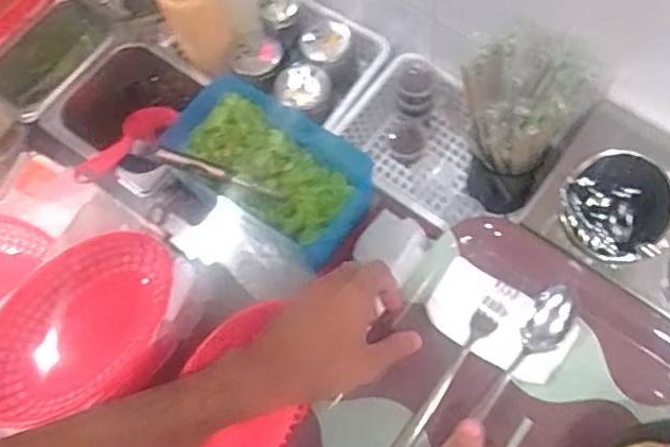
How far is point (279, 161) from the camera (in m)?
0.679
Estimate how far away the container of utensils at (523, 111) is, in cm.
66.7
